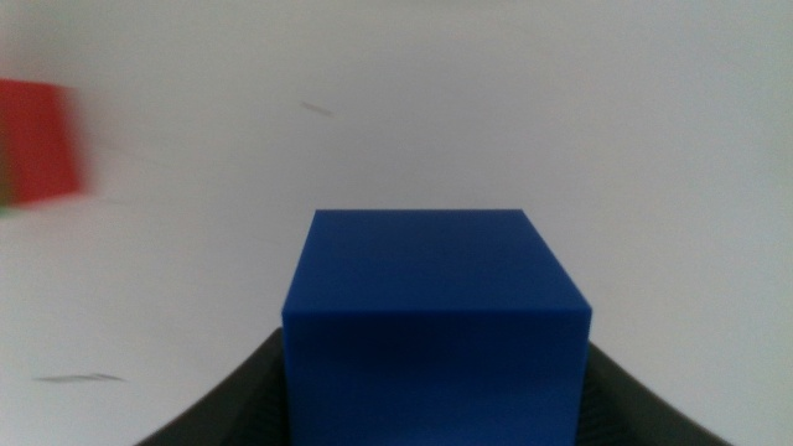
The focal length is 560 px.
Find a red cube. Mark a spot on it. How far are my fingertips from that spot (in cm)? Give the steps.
Where the fingertips would meet: pixel (422, 376), depth ≈ 11.9 cm
Red cube: pixel (36, 140), depth ≈ 24.1 cm
Forward = object depth - fingertip depth = 24.1 - 11.9 = 12.2 cm
Right of the fingertips ≈ -15.8 cm
Down from the fingertips ≈ -6.9 cm
Straight-line distance = sqrt(forward^2 + right^2 + down^2) = sqrt(12.2^2 + (-15.8)^2 + (-6.9)^2) = 21.1 cm
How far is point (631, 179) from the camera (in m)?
0.262
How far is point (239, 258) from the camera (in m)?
0.269
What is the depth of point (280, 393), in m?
0.099
